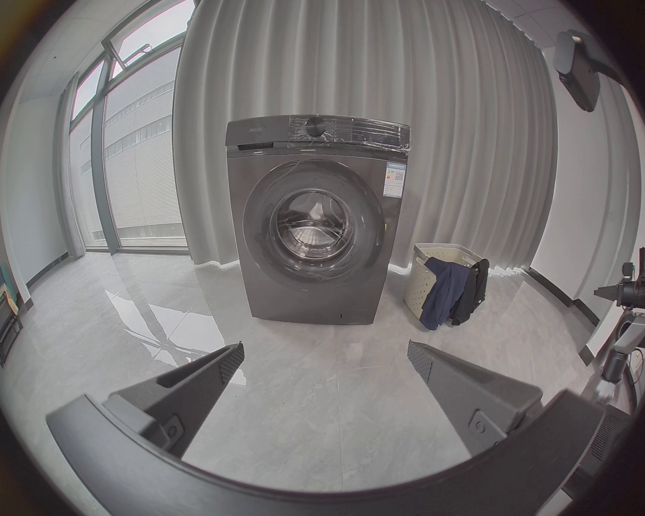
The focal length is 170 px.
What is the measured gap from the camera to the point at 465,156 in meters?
0.92

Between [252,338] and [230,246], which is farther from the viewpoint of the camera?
[230,246]

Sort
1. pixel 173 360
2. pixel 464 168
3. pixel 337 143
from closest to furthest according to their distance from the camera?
pixel 337 143 < pixel 173 360 < pixel 464 168

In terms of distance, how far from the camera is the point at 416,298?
2.808 ft

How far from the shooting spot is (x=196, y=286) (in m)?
1.02

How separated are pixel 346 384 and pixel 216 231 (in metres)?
1.20

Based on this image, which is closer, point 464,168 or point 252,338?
point 252,338

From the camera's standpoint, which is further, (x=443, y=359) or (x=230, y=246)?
(x=230, y=246)

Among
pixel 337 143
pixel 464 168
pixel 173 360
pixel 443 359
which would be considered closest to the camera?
pixel 443 359

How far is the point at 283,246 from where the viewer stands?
2.112ft

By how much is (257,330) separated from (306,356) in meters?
0.27

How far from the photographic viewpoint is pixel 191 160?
0.91 m

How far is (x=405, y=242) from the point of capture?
122.3cm

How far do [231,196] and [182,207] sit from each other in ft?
2.72

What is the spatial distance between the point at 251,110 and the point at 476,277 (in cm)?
155.1

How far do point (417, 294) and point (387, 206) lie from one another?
54.8 centimetres

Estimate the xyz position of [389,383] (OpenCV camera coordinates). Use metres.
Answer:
(0.251, 0.473, 0.548)

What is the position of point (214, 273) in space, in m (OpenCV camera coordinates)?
(-0.794, 0.119, 1.169)

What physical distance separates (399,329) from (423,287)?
24.3 centimetres

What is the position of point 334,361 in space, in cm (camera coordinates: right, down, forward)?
(4.9, 41.9, 64.3)

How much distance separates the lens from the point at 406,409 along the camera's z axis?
0.45m

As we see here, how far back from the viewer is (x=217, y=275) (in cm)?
114.7

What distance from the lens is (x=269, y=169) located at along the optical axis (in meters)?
0.51
